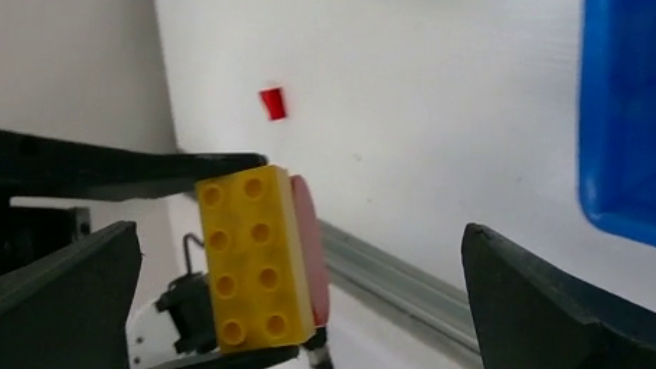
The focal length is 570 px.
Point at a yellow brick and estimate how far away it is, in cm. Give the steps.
Pixel: (258, 289)
Edge pixels: (239, 173), (268, 347)
Size in pixels = √((268 - 239)² + (347 - 173)²) = 176 px
True size ≈ 6.2 cm
Distance = focal length × true size / size in pixels = 570 × 6.2 / 176 = 20.1 cm
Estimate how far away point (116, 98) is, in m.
0.81
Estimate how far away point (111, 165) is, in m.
0.20
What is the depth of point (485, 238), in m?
0.13
